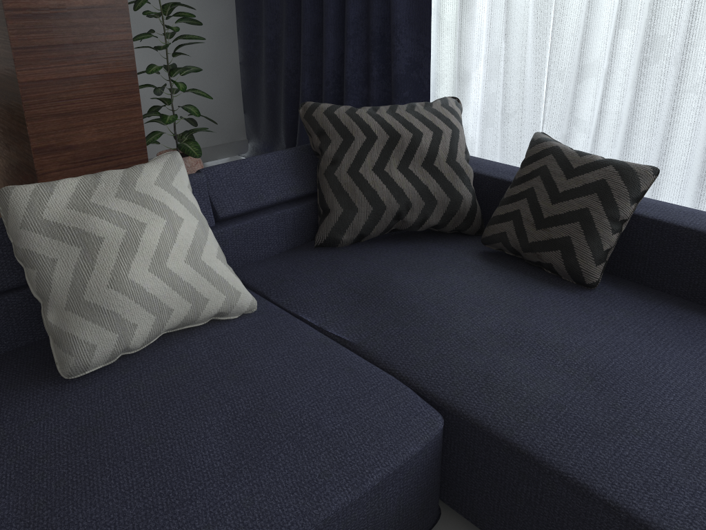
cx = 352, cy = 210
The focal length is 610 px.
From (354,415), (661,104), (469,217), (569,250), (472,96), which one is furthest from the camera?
(472,96)

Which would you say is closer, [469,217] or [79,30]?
[469,217]

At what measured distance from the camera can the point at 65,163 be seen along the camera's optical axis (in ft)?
7.94

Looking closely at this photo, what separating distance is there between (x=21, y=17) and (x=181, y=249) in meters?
1.31

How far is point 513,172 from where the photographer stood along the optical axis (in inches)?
82.0

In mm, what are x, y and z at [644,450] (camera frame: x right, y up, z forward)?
(539, -442, 1124)

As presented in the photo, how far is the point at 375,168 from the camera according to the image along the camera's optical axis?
1.96 m

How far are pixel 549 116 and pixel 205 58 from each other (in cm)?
225

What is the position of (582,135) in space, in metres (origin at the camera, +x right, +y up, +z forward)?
(0.94, 0.31, 2.50)

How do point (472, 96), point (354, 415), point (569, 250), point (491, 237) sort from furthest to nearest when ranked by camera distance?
point (472, 96) > point (491, 237) > point (569, 250) > point (354, 415)

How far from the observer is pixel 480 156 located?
2.87 metres

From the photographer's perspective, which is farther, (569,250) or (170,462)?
(569,250)

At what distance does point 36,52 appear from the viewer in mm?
2248

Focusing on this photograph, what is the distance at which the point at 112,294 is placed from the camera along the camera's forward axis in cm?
135

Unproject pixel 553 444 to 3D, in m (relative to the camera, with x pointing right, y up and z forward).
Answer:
(0.38, -0.44, 1.15)

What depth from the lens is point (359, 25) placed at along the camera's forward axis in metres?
3.16

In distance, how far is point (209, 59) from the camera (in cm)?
388

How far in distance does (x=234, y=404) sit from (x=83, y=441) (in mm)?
288

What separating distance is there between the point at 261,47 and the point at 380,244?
2289 millimetres

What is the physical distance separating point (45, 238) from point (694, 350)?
4.91 feet

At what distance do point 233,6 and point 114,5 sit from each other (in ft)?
5.25

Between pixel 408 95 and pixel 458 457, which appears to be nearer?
pixel 458 457

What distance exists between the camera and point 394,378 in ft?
4.47
